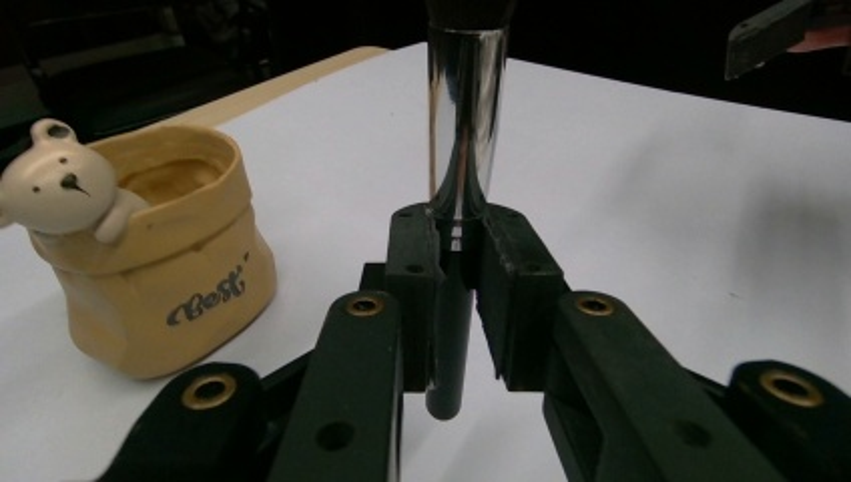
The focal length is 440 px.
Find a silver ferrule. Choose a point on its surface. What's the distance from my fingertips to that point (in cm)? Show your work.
Where the fingertips would meet: at (464, 248), depth: about 11.2 cm
Silver ferrule: at (464, 53), depth: about 7.4 cm
Ahead = object depth - fingertip depth = 7.4 - 11.2 = -3.8 cm
Right of the fingertips: about -0.3 cm
Down from the fingertips: about -3.4 cm
Distance = sqrt(ahead^2 + right^2 + down^2) = sqrt((-3.8)^2 + (-0.3)^2 + (-3.4)^2) = 5.1 cm
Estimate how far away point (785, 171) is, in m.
0.320
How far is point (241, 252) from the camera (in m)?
0.182
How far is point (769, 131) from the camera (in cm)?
37.3
